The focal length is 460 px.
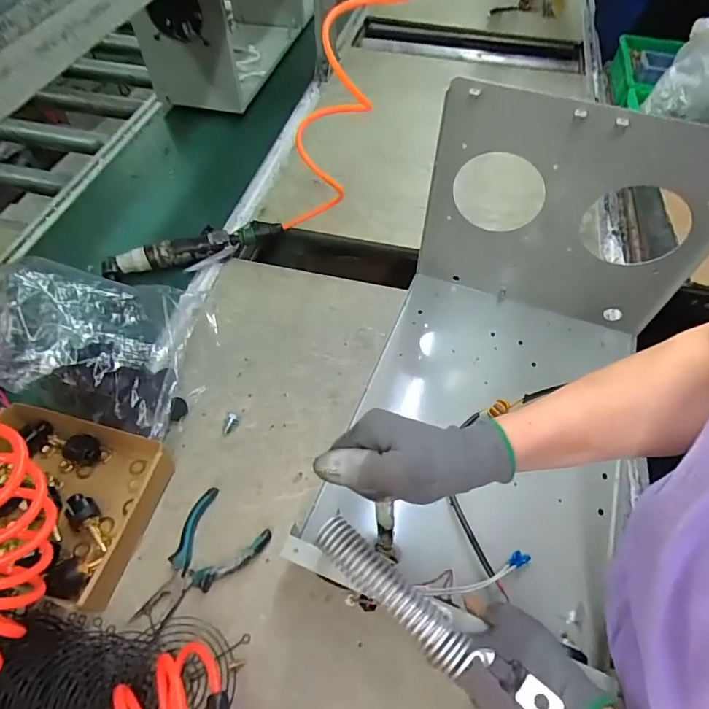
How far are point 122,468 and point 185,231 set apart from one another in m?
0.653

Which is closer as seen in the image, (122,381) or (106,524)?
(106,524)

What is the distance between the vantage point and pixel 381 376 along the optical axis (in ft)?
2.023

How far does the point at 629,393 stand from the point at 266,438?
16.44 inches

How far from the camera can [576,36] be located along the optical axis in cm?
120.3

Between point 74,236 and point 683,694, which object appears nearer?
point 683,694

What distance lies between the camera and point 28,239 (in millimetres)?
808

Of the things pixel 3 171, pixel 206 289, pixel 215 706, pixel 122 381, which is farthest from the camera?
pixel 3 171

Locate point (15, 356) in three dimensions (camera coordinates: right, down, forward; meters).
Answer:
(-0.433, 0.002, 0.592)

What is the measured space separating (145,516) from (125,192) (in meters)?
0.706

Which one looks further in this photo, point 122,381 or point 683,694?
point 122,381

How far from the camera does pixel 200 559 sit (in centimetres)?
51.1

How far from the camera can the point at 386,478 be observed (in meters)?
0.301

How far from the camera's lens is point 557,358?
640mm

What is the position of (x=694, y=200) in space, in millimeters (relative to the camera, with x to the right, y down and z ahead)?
(363, -164, 495)

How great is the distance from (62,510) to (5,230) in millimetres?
559

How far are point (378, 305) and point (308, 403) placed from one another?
200mm

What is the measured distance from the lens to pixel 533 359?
0.642m

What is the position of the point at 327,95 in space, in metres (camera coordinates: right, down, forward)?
(-0.063, -0.612, 1.092)

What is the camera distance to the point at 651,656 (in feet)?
0.923

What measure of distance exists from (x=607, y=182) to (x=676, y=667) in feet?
1.499

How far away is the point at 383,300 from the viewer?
72.6 centimetres

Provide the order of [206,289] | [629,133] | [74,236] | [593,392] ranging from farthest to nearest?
[74,236], [206,289], [629,133], [593,392]
